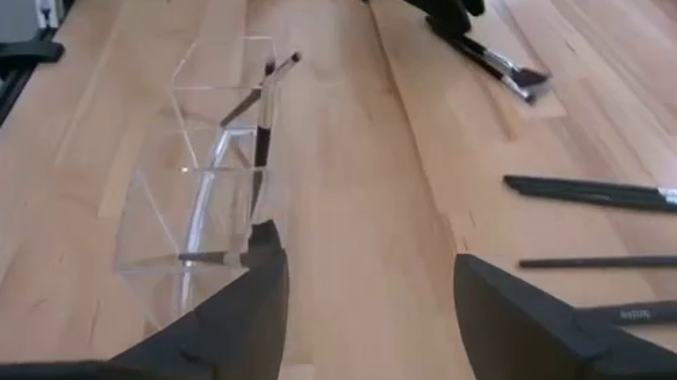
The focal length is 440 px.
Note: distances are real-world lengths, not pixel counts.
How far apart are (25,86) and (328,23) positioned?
0.29m

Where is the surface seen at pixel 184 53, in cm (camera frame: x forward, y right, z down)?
(42.8, -15.0, -13.2)

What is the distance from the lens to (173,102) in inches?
14.90

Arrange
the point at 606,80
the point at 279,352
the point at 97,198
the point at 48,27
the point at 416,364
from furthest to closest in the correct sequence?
the point at 48,27 > the point at 606,80 > the point at 97,198 > the point at 416,364 > the point at 279,352

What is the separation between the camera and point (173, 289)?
261 mm

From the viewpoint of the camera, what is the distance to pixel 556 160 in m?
0.33

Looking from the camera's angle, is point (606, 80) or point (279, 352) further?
point (606, 80)

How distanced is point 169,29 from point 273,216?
0.28 metres

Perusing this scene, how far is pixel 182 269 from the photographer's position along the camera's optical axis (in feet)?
0.89

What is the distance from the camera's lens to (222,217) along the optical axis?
0.30 metres

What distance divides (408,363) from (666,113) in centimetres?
31.6

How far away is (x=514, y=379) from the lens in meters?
0.08

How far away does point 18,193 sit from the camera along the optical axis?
0.31 meters

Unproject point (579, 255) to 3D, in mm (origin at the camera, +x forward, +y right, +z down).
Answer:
(278, 152, 42)

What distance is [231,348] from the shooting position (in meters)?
0.06

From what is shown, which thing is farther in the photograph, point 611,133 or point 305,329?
point 611,133

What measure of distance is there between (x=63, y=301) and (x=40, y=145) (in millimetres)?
151
